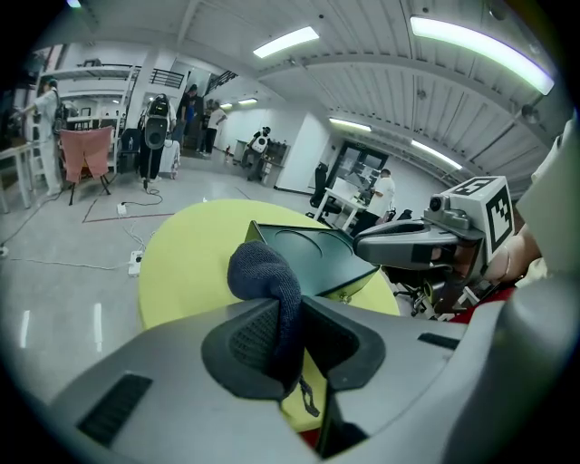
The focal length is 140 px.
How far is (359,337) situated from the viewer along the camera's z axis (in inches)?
2.47

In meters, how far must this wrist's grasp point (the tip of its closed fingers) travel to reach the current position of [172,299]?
0.159

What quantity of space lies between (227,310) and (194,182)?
9.698 ft

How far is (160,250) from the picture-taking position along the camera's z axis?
0.594 feet

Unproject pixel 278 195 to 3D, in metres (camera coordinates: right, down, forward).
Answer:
(-0.237, -0.906, 3.581)

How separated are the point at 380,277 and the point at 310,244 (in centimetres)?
32.3

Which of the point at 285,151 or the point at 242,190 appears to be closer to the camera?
the point at 242,190

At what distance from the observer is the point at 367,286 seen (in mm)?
320

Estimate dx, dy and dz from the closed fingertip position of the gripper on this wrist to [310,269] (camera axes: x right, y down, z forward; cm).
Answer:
(2.3, 0.1, 7.0)

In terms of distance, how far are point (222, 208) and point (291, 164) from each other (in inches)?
154.90

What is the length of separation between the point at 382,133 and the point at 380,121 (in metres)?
0.730

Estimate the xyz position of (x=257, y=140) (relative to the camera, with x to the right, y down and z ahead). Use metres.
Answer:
(-0.779, -2.325, 3.209)

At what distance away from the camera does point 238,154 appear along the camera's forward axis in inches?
173.50

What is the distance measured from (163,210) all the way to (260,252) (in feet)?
6.224

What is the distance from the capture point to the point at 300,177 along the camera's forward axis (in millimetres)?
4381

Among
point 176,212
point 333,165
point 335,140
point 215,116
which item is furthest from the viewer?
point 333,165

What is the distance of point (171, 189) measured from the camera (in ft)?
5.705

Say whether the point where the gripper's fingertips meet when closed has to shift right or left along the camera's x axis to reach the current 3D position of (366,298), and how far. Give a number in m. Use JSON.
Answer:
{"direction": "right", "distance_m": 0.179}

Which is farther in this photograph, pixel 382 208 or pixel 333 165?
pixel 333 165

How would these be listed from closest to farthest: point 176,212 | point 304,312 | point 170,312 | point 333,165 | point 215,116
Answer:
point 304,312
point 170,312
point 176,212
point 215,116
point 333,165

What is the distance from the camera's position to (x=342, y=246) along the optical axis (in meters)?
0.278

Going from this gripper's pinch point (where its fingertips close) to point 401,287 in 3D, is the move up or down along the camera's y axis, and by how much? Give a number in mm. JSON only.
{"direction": "down", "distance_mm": 947}

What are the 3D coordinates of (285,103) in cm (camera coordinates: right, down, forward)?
(-8.0, -395.7, 343.6)

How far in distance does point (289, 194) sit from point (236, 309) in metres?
4.212

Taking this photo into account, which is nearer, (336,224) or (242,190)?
(242,190)

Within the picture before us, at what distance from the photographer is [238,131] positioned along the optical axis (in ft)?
15.714

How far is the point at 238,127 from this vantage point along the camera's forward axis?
4.759 metres
